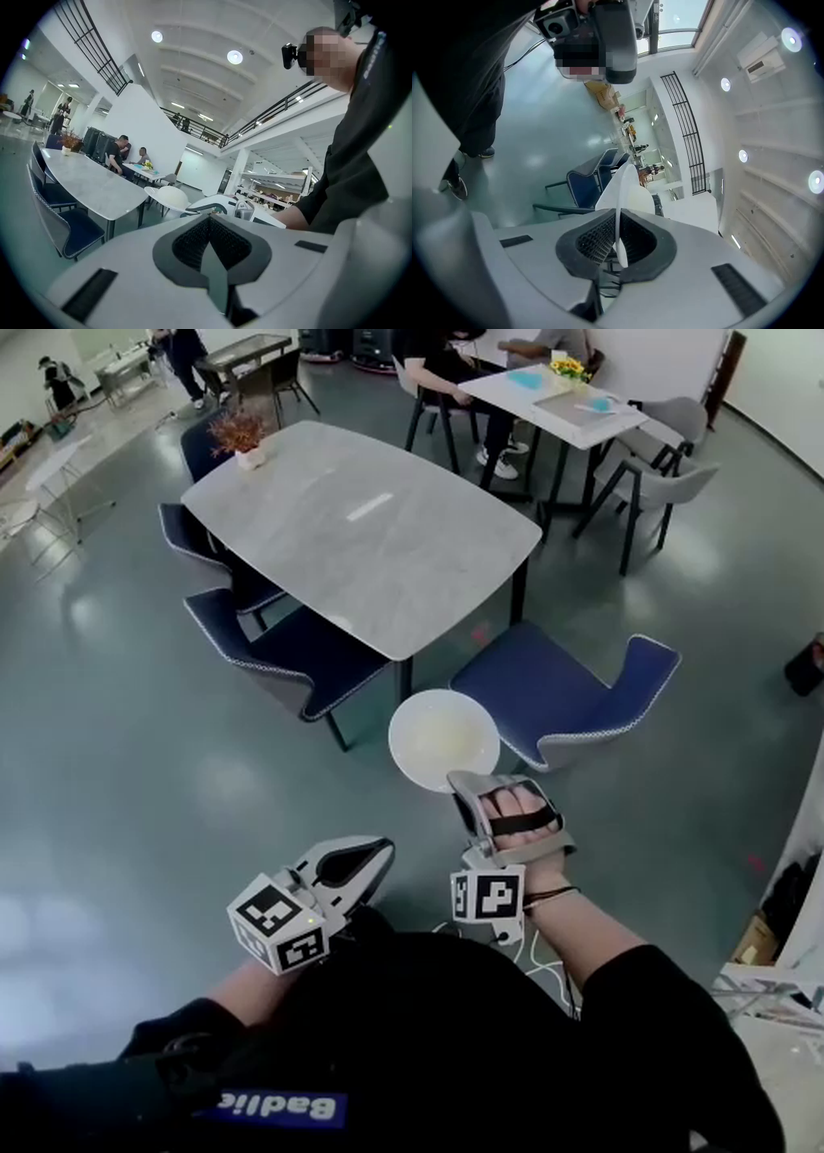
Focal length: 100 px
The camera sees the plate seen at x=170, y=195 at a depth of 0.22 meters.
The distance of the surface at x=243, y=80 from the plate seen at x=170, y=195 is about 5.80 meters.
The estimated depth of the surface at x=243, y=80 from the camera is 3.69 meters.
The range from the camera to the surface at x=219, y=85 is 4.34 meters.
